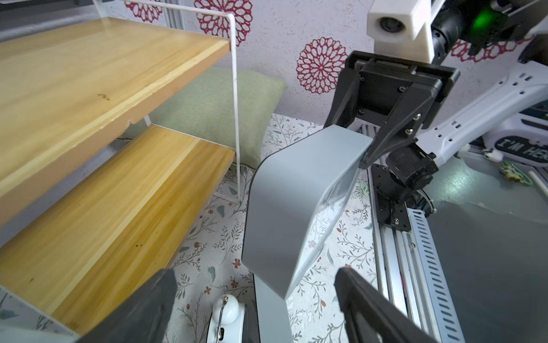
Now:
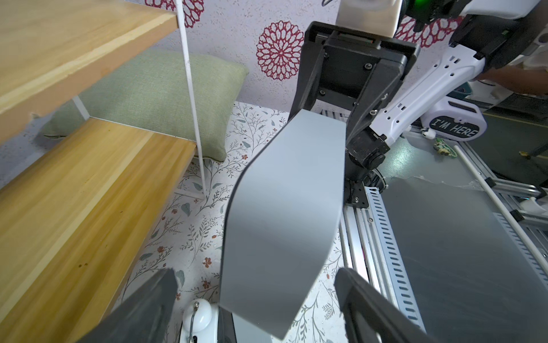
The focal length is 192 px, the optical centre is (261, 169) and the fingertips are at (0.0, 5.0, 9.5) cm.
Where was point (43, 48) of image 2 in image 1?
[136, 73]
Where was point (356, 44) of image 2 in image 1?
[391, 70]
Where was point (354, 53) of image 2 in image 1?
[387, 77]
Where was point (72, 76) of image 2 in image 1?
[155, 93]
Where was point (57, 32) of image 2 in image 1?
[145, 60]
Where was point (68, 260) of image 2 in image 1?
[128, 240]
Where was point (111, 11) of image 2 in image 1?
[179, 40]
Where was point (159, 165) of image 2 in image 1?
[203, 167]
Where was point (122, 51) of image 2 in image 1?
[189, 73]
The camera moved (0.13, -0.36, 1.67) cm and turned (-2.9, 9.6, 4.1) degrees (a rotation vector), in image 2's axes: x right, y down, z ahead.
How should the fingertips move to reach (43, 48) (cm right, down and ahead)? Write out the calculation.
In image 1: (136, 73)
Lens distortion: small, but non-square pixels can throw off triangulation
Depth ≈ 11.8 cm
Right of the camera ≈ -13.4 cm
Down from the camera ≈ -7.0 cm
From the fingertips = (right, down, depth) - fingertips = (-13.4, -7.0, 11.8) - (0.0, 5.0, 9.5) = (-13.4, -12.0, 2.3) cm
Would closing now pinch that exact spot? no
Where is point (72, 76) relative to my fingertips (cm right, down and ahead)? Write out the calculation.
In image 1: (155, 93)
Lens distortion: small
Corrected for the turn = (155, 93) rotated by (2.9, -9.6, -4.1) degrees = (98, 82)
Disparity in x = 98 - 72 = 26 px
Pixels from centre = 98 - 261 = -163 px
Depth = (focal length · move right - pixels from centre · move ahead) / disparity = (192 · 0.13 - (-163) · 1.67) / 26 = (24.96 - (-272.21)) / 26 = 297.17 / 26 = 11.4 cm
Right of the camera ≈ -11.2 cm
Down from the camera ≈ -5.2 cm
From the fingertips = (right, down, depth) - fingertips = (-11.2, -5.2, 11.4) - (0.0, 5.0, 9.5) = (-11.2, -10.2, 1.9) cm
Would closing now pinch that exact spot? no
